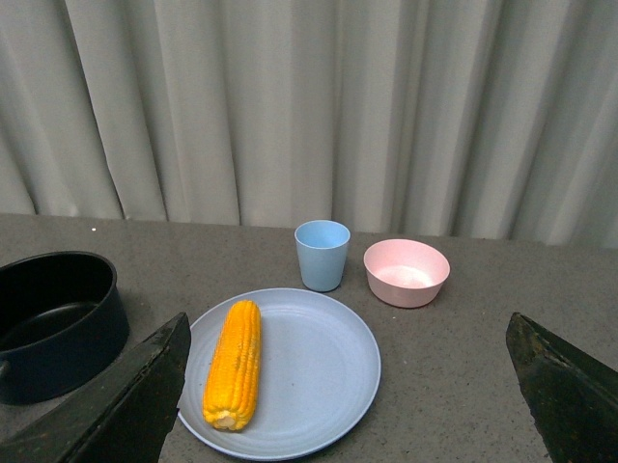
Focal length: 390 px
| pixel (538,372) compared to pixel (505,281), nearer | Pixel (538,372) |
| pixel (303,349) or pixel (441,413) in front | Pixel (441,413) |
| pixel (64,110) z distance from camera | 0.636 m |
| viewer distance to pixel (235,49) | 0.591 m |
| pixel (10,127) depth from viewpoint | 0.695 m |
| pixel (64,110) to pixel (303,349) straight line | 0.560 m |
